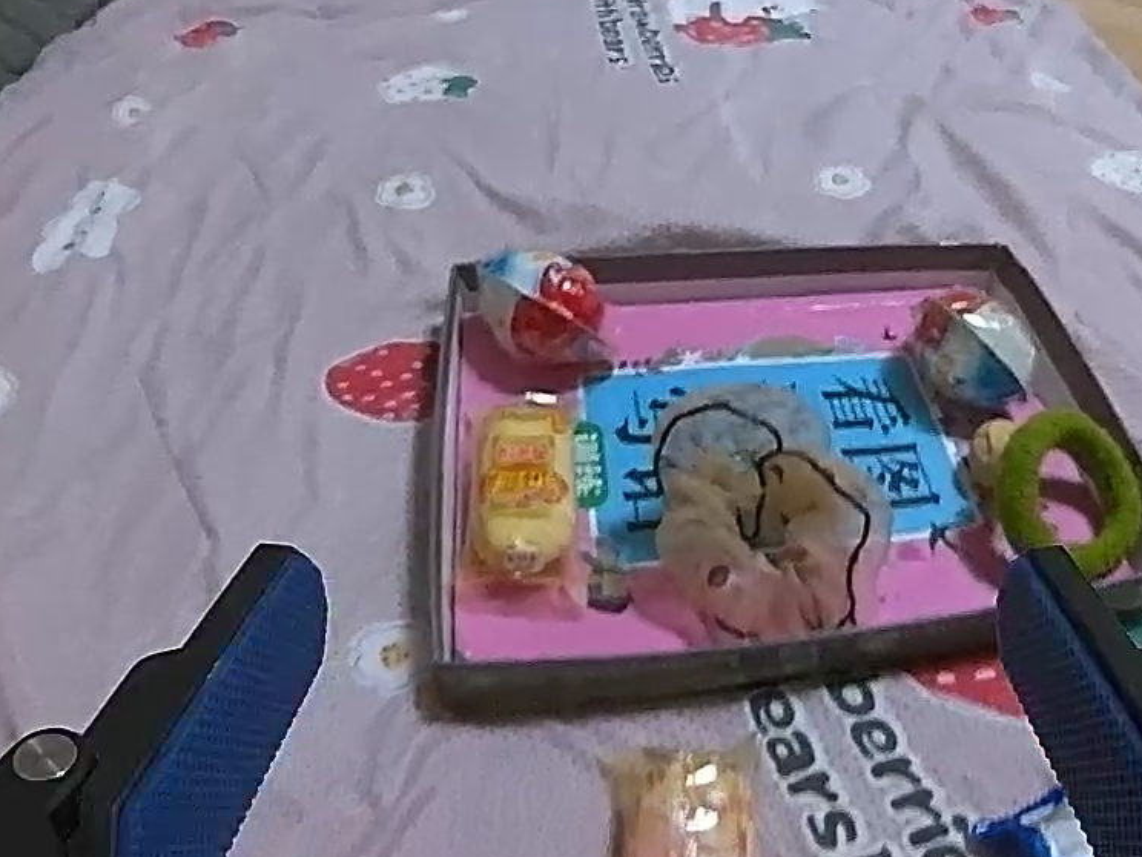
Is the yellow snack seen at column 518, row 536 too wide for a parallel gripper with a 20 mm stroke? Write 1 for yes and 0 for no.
1
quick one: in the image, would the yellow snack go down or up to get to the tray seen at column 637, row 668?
down
